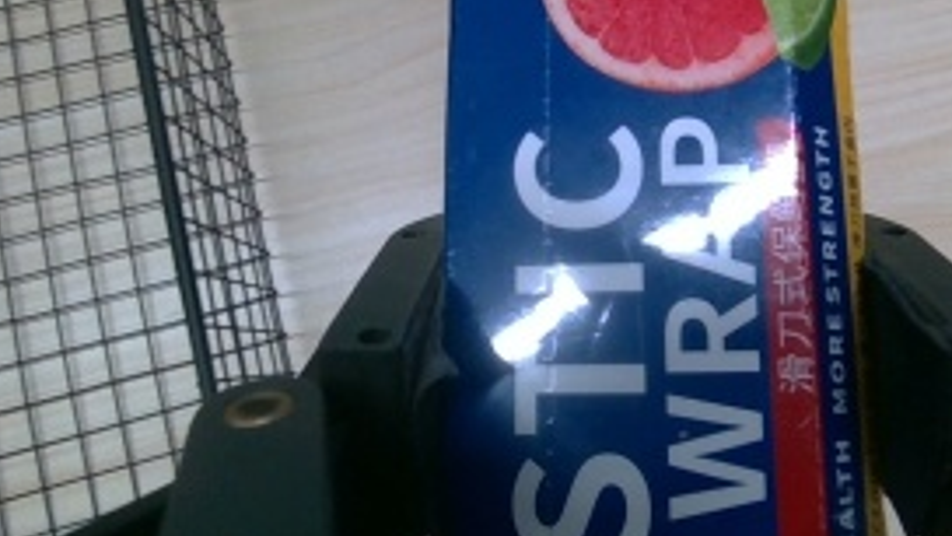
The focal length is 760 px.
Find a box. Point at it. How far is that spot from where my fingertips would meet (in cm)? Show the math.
Where the fingertips would meet: pixel (639, 271), depth ~ 11.4 cm
Box: pixel (663, 499), depth ~ 7.7 cm
Forward = object depth - fingertip depth = 7.7 - 11.4 = -3.7 cm
Right of the fingertips ~ -0.1 cm
Down from the fingertips ~ 2.1 cm
Distance = sqrt(forward**2 + right**2 + down**2) = sqrt((-3.7)**2 + (-0.1)**2 + 2.1**2) = 4.3 cm
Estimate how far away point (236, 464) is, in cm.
6.0
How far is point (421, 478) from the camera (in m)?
0.073
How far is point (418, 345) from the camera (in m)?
0.076
